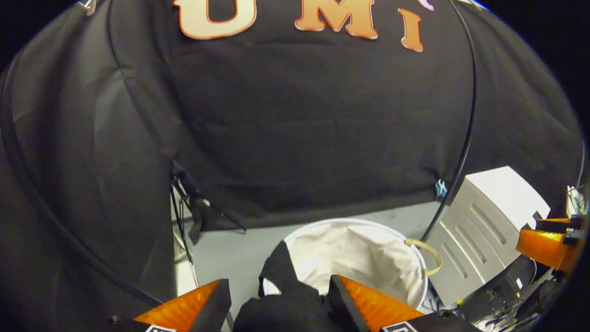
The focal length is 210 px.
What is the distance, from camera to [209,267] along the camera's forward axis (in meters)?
0.85

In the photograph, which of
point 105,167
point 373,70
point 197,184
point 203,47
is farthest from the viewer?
point 197,184

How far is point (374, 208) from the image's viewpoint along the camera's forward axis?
117.0 cm

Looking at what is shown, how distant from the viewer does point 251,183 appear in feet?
3.24

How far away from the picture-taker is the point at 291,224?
1.10m

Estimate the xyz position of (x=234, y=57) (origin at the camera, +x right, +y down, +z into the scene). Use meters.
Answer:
(-0.205, -0.461, 0.645)

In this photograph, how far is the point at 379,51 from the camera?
65.9cm

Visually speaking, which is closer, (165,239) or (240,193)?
(165,239)

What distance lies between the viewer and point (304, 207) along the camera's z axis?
3.687ft

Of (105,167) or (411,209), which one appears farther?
(411,209)

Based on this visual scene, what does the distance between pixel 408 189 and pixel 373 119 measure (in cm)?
59.8

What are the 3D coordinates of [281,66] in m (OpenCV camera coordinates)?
(-0.041, -0.419, 0.693)

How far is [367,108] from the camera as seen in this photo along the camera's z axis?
81.4cm

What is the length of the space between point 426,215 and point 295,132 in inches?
42.61

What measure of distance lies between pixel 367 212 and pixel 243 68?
1.07m

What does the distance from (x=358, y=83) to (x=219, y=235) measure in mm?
1075

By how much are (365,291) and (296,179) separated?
0.90m

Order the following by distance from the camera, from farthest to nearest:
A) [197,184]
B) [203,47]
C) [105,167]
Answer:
[197,184] > [203,47] > [105,167]

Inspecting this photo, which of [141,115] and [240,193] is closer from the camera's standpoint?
[141,115]

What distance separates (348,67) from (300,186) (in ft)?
2.19

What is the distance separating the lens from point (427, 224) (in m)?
1.12

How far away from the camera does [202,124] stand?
0.79 meters

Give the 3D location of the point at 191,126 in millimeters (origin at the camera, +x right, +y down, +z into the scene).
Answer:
(-422, -201, 784)
